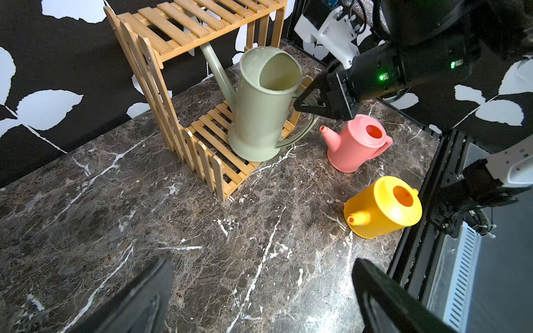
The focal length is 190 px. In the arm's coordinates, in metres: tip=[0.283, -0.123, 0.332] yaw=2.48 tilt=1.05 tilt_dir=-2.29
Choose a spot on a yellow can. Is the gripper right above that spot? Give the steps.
Yellow can: at (380, 210)
Going straight down, the gripper lands at: (245, 285)
Error right in the image ~ 0.244 m
Error up in the image ~ 0.107 m
Image right, in the arm's axes = (cos(yaw), sin(yaw)) = (cos(2.48), sin(2.48)) = (-0.789, 0.614)
Image up, in the arm's axes = (-sin(yaw), cos(yaw)) = (-0.614, -0.789)
Move = error right * image right + error up * image up = 0.244 * (-0.789, 0.614) + 0.107 * (-0.614, -0.789) = (-0.258, 0.065) m
New position = tip + move = (0.283, -0.123) + (-0.258, 0.065) = (0.025, -0.058) m
Distance to move = sqrt((-0.258)**2 + 0.065**2) = 0.266 m
Lined up (within 0.02 m)? 0.266 >= 0.02, so no
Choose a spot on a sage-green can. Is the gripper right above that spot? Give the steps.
Sage-green can: at (259, 115)
Going straight down, the gripper lands at: (245, 285)
Error right in the image ~ 0.010 m
Error up in the image ~ 0.247 m
Image right, in the arm's axes = (cos(yaw), sin(yaw)) = (cos(2.48), sin(2.48)) = (-0.789, 0.614)
Image up, in the arm's axes = (-sin(yaw), cos(yaw)) = (-0.614, -0.789)
Move = error right * image right + error up * image up = 0.010 * (-0.789, 0.614) + 0.247 * (-0.614, -0.789) = (-0.160, -0.189) m
New position = tip + move = (0.283, -0.123) + (-0.160, -0.189) = (0.123, -0.312) m
Distance to move = sqrt((-0.160)**2 + (-0.189)**2) = 0.248 m
Lined up (within 0.02 m)? 0.248 >= 0.02, so no
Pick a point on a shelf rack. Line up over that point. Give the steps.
Shelf rack: at (161, 95)
Going straight down, the gripper lands at: (245, 285)
Error right in the image ~ -0.144 m
Error up in the image ~ 0.225 m
Image right, in the arm's axes = (cos(yaw), sin(yaw)) = (cos(2.48), sin(2.48)) = (-0.789, 0.614)
Image up, in the arm's axes = (-sin(yaw), cos(yaw)) = (-0.614, -0.789)
Move = error right * image right + error up * image up = -0.144 * (-0.789, 0.614) + 0.225 * (-0.614, -0.789) = (-0.025, -0.266) m
New position = tip + move = (0.283, -0.123) + (-0.025, -0.266) = (0.258, -0.389) m
Distance to move = sqrt((-0.025)**2 + (-0.266)**2) = 0.267 m
Lined up to begin with (within 0.02 m)? 0.267 >= 0.02, so no
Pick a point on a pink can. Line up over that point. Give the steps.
Pink can: at (354, 147)
Going straight down, the gripper lands at: (245, 285)
Error right in the image ~ 0.243 m
Error up in the image ~ 0.255 m
Image right, in the arm's axes = (cos(yaw), sin(yaw)) = (cos(2.48), sin(2.48)) = (-0.789, 0.614)
Image up, in the arm's axes = (-sin(yaw), cos(yaw)) = (-0.614, -0.789)
Move = error right * image right + error up * image up = 0.243 * (-0.789, 0.614) + 0.255 * (-0.614, -0.789) = (-0.348, -0.052) m
New position = tip + move = (0.283, -0.123) + (-0.348, -0.052) = (-0.065, -0.175) m
Distance to move = sqrt((-0.348)**2 + (-0.052)**2) = 0.352 m
Lined up to begin with (within 0.02 m)? 0.352 >= 0.02, so no
